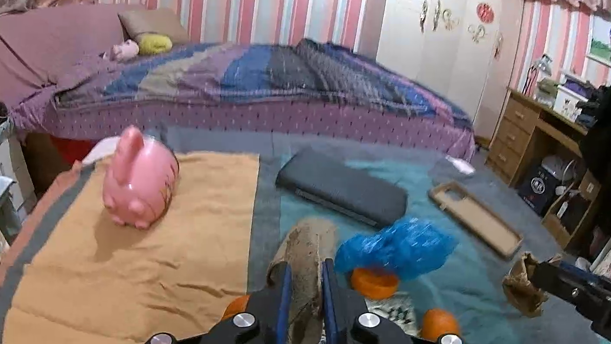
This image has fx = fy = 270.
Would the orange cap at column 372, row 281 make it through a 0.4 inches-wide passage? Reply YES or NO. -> NO.
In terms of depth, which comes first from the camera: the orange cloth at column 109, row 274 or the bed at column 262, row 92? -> The orange cloth.
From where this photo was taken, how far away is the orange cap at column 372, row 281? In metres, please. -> Around 0.205 metres.
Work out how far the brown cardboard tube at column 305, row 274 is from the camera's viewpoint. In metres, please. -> Around 0.109 metres.
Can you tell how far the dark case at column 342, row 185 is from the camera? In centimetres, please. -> Around 30.9 centimetres.
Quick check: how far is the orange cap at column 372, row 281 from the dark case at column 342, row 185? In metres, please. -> Around 0.134 metres.
